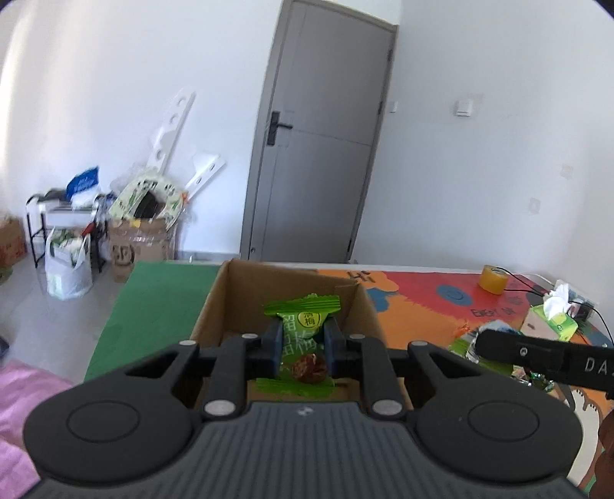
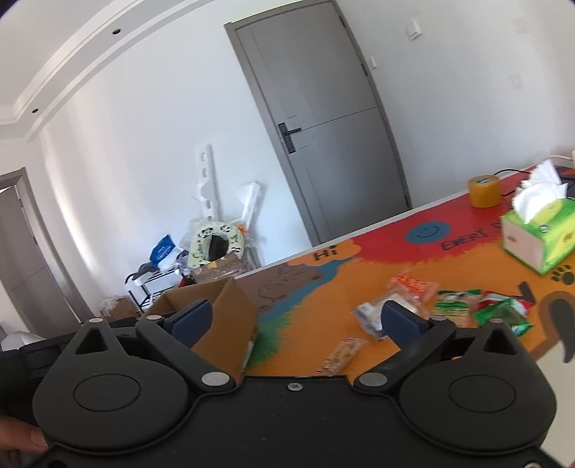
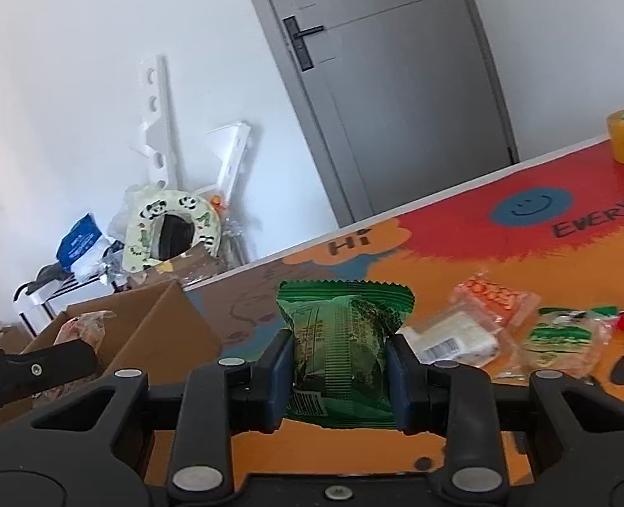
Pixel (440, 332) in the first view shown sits 430 millimetres from the camera.
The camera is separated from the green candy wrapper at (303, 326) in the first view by 134 millimetres.
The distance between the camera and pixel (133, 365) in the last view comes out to 299 millimetres.
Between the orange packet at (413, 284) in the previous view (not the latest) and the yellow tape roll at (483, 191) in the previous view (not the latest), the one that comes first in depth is the orange packet.
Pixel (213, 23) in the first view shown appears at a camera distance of 1297 millimetres.
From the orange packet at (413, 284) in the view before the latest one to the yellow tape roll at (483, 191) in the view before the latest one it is 312 millimetres.
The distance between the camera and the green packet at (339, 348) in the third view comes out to 130 millimetres.
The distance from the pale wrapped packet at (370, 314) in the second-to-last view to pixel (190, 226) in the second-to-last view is 1683 millimetres.
